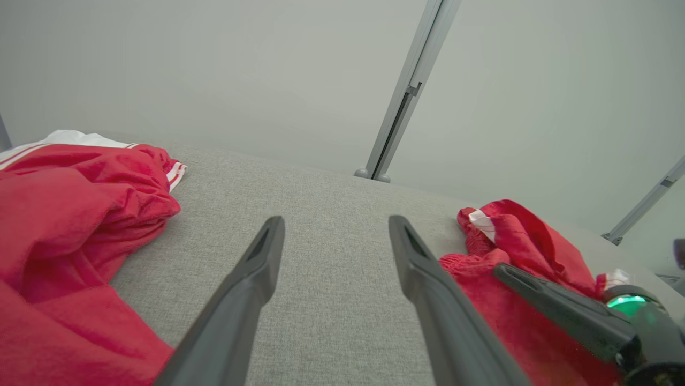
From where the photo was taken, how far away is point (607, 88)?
0.680 metres

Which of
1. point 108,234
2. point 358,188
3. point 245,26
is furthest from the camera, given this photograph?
point 245,26

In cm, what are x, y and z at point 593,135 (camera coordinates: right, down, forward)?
(75.0, -20.3, 75.7)

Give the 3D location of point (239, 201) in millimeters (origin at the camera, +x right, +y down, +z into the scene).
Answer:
(-109, -2, 276)

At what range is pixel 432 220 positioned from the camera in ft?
1.179

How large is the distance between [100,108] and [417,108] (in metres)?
0.772

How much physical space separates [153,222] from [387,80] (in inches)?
23.44

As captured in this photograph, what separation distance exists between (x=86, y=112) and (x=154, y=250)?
664 millimetres

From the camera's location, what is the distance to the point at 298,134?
686 millimetres

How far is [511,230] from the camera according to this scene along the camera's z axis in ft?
0.828

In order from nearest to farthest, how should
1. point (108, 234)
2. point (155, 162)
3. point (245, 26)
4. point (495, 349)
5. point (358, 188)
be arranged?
point (495, 349)
point (108, 234)
point (155, 162)
point (358, 188)
point (245, 26)

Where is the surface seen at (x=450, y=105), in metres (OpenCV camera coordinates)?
(0.280, -0.254, 0.681)

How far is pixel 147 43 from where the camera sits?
0.536m

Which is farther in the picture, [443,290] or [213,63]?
[213,63]

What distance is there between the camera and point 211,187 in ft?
0.926

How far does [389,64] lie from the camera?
61.5cm

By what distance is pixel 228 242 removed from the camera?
0.225 meters

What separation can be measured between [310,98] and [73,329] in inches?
24.14

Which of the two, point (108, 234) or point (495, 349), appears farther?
point (108, 234)

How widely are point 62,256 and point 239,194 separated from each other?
0.164 metres

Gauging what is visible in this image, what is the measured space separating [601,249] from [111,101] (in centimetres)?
110.7

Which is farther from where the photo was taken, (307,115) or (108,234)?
(307,115)

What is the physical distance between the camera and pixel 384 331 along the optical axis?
7.75 inches
